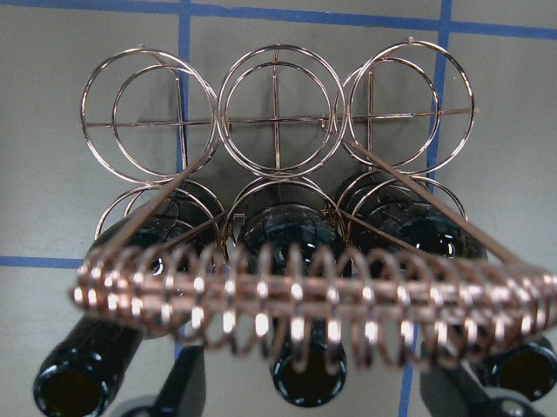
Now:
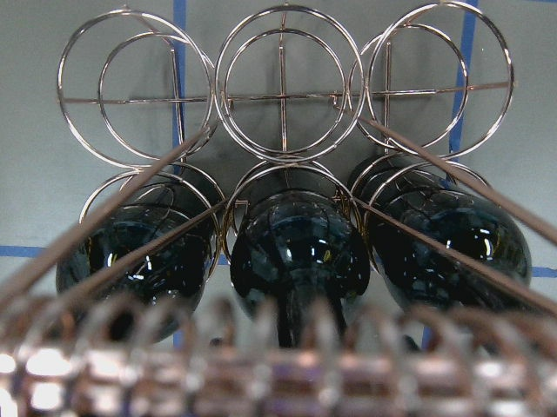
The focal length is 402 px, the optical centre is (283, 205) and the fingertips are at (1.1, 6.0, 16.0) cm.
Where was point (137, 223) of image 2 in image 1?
[151, 230]
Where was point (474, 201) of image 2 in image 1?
[441, 212]
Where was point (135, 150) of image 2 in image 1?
[143, 168]
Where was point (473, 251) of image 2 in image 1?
[437, 251]
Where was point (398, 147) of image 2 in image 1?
[378, 165]
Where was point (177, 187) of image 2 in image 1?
[182, 201]
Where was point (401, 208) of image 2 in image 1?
[380, 218]
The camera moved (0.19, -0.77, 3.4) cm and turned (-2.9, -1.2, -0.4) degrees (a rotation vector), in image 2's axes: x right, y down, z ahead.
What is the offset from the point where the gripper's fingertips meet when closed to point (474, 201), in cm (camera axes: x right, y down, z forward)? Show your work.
In image 1: (441, 212)
Lens distortion: small
Without the rotation = (441, 212) rotated by (2.9, 1.2, 0.4) degrees = (451, 193)
Disparity in x = 451 - 474 = -23 px
Pixels from centre = 451 - 283 = 168 px
Depth = (focal length * move right - pixels from centre * move ahead) / disparity = (402 * 0.19 - 168 * 3.4) / (-23) = (76.38 - 571.2) / (-23) = -494.82 / (-23) = 21.5 cm
Right of the camera = (x - centre x) * depth / focal length = (474 - 283) * 21.5 / 402 = 10.2 cm
Down from the camera = (y - centre y) * depth / focal length = (201 - 205) * 21.5 / 402 = -0.2 cm
From the fingertips = (right, down, depth) - fingertips = (10.2, -0.2, 21.5) - (1.1, 6.0, 16.0) = (9.1, -6.2, 5.5) cm
If I closed now, would that point be between the fingertips? no
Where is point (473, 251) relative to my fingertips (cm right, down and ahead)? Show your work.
In image 1: (437, 251)
Lens distortion: small
Without the rotation = (437, 251) rotated by (2.9, 1.2, 0.4) degrees = (446, 232)
Disparity in x = 446 - 473 = -27 px
Pixels from centre = 446 - 283 = 163 px
Depth = (focal length * move right - pixels from centre * move ahead) / disparity = (402 * 0.19 - 163 * 3.4) / (-27) = (76.38 - 554.2) / (-27) = -477.82 / (-27) = 17.7 cm
Right of the camera = (x - centre x) * depth / focal length = (473 - 283) * 17.7 / 402 = 8.4 cm
Down from the camera = (y - centre y) * depth / focal length = (251 - 205) * 17.7 / 402 = 2.0 cm
From the fingertips = (right, down, depth) - fingertips = (8.4, 2.0, 17.7) - (1.1, 6.0, 16.0) = (7.3, -4.0, 1.7) cm
If I closed now, would that point be between the fingertips? no
